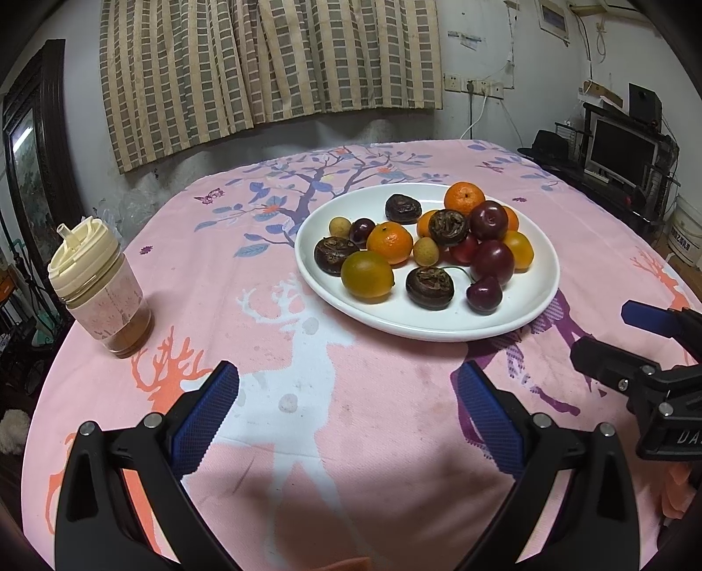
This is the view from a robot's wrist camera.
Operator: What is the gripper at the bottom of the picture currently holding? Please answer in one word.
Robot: Nothing
Operator: Give me the range from the camera to the cherry near (484,297).
Robot: 184 mm.
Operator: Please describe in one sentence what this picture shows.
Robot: A white plate of assorted fruit and a lidded cup stand on a table covered with a patterned cloth, with open gripper jaws visible in the foreground.
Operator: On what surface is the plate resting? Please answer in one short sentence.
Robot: The plate is resting on a table covered with a pink cloth printed with deer and trees.
Operator: How far off is the white oval plate near (533,303) from whoever took this picture?
Robot: 170 mm.
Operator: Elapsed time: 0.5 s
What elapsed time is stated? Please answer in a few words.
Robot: 0.5 s
